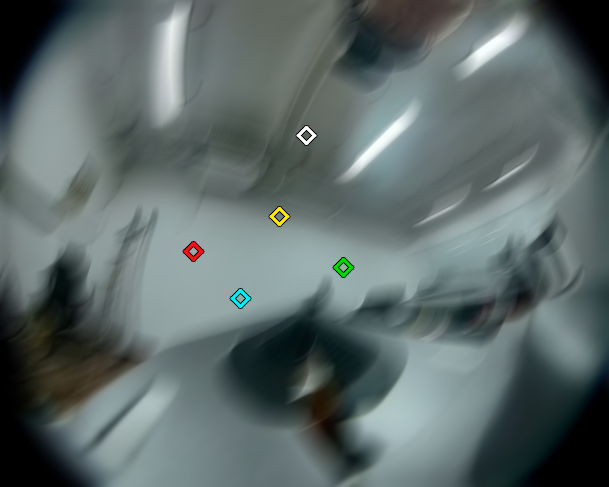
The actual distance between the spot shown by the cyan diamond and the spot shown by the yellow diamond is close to 5.3 ft.
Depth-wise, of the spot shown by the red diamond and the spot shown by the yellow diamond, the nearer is the spot shown by the red diamond.
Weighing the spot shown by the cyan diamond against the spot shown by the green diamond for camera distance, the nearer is the spot shown by the cyan diamond.
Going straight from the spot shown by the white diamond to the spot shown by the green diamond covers 8.7 ft.
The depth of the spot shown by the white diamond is 6.8 ft.
